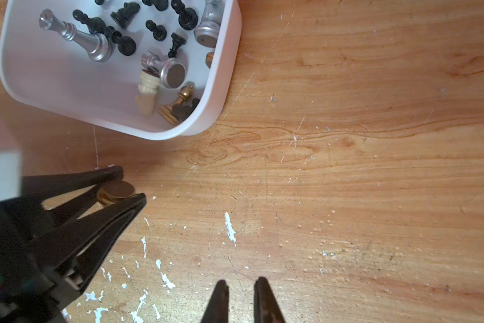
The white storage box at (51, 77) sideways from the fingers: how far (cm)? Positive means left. +23.4
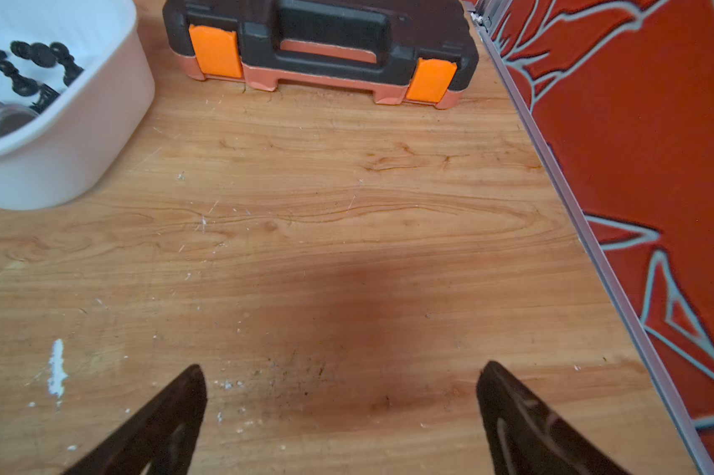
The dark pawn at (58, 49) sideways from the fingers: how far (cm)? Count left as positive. +22.5
